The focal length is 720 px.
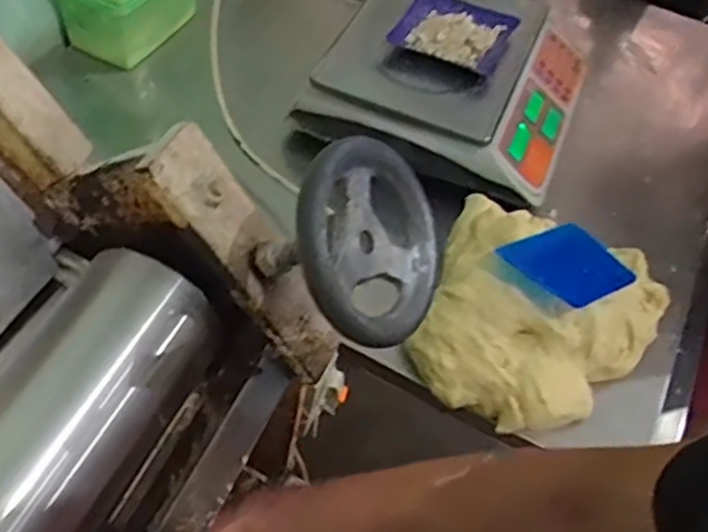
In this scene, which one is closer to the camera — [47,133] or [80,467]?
[80,467]

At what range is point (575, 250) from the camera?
0.772 m

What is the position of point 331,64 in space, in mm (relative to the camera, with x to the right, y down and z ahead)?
(-27, -241, 857)

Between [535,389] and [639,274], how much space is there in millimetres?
179

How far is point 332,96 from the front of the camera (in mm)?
869

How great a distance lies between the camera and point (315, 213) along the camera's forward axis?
1.278 ft

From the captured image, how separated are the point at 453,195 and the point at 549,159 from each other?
13.0cm

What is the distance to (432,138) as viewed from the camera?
0.865 meters

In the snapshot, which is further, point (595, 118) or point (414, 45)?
point (595, 118)

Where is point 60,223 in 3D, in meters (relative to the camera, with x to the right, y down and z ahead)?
(-0.224, -0.032, 0.537)

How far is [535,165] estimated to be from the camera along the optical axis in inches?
35.65

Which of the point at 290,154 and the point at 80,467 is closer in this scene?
the point at 80,467

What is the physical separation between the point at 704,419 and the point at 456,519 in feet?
3.064

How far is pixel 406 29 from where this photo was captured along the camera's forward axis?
0.910 metres

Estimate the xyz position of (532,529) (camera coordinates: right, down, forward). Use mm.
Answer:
(115, 170, 480)

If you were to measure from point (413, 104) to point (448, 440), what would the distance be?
1.280 feet

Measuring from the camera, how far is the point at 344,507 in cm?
53.7

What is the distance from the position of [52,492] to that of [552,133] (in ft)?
2.449

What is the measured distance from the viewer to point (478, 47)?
36.19 inches

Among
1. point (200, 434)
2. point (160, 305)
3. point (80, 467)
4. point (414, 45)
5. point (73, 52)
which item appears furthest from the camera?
point (73, 52)

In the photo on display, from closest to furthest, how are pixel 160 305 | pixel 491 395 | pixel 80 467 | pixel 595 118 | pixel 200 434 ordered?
pixel 80 467, pixel 160 305, pixel 200 434, pixel 491 395, pixel 595 118

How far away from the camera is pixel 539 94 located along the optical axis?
95.1 centimetres

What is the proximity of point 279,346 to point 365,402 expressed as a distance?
0.330 metres
